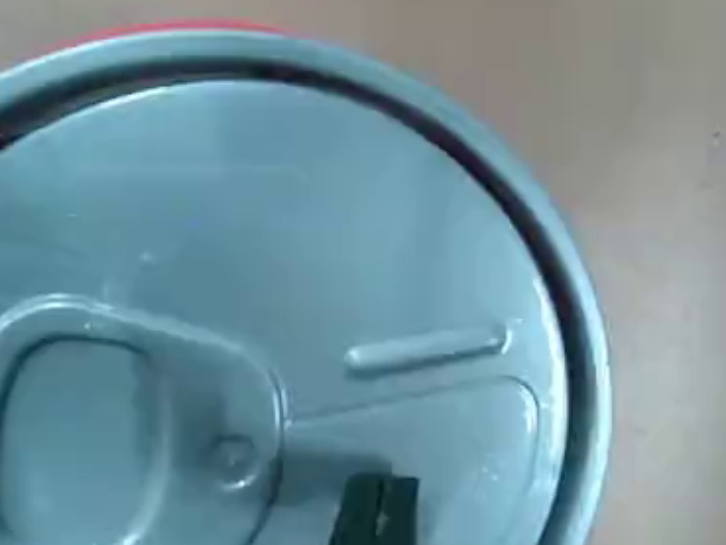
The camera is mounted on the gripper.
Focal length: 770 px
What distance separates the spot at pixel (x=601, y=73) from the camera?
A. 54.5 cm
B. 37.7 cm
B. 37.7 cm
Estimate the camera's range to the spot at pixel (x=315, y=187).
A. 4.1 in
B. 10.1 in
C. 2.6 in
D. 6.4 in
D. 6.4 in
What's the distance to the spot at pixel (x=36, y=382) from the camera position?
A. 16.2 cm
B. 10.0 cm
A. 16.2 cm
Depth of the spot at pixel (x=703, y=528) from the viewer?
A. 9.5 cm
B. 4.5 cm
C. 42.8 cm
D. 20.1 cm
C. 42.8 cm
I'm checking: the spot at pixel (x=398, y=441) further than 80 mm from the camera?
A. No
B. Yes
B. Yes
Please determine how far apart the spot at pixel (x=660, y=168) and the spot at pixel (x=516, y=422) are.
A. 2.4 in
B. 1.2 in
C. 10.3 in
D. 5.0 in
C. 10.3 in
